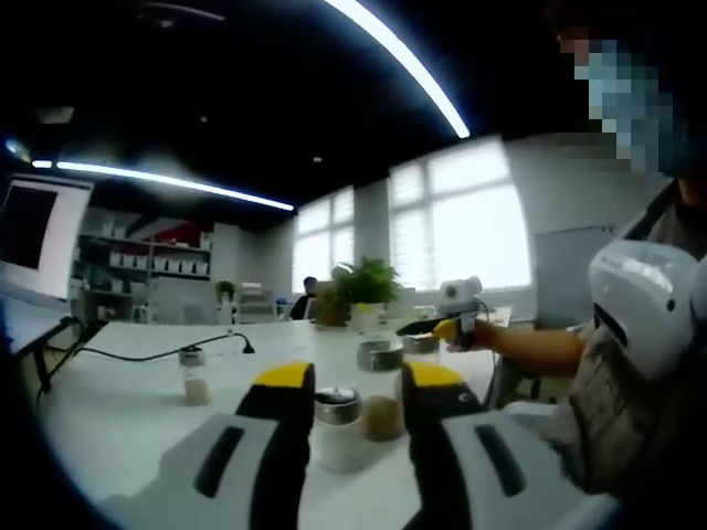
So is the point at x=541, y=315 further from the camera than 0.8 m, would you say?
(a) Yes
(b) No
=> a
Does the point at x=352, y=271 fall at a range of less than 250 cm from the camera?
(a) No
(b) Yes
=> b
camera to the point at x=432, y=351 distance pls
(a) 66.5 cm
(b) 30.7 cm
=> b
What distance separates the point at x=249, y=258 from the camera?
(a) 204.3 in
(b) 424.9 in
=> a
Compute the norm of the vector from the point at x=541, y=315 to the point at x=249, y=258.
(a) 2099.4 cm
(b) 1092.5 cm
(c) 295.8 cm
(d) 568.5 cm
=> d
